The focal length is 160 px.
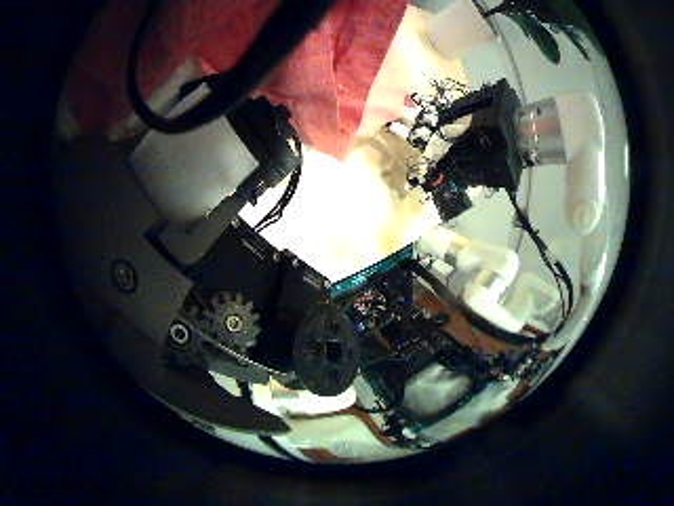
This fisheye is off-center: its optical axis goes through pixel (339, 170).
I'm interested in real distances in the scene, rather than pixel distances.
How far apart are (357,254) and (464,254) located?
0.949ft

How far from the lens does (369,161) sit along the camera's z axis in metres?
0.35

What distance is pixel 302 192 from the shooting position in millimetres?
307

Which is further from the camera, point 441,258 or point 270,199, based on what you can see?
point 441,258

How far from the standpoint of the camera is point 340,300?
0.41m

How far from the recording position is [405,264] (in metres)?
0.47

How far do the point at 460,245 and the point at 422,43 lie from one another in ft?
2.02

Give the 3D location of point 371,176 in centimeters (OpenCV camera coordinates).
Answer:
(7.2, 1.2, 35.2)

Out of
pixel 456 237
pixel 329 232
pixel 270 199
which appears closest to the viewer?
pixel 270 199

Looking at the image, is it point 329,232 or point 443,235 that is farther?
point 443,235

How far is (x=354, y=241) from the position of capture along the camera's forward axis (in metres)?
0.35

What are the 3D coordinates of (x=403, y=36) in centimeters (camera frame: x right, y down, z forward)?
(18.7, -39.2, 35.5)

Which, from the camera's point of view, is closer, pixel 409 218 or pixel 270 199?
pixel 270 199

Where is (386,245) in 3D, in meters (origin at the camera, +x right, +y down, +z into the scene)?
(0.123, 0.195, 0.384)

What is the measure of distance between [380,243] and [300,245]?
0.20 meters

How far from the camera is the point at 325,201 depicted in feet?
1.06

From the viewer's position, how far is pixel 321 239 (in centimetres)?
32.6

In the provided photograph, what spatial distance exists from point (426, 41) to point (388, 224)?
0.59 m

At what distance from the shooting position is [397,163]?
14.62 inches

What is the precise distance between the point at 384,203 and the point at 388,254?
15.0 centimetres

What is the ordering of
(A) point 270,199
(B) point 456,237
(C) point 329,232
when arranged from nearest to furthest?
(A) point 270,199
(C) point 329,232
(B) point 456,237

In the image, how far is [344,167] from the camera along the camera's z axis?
330 mm

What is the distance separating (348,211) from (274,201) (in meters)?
0.16
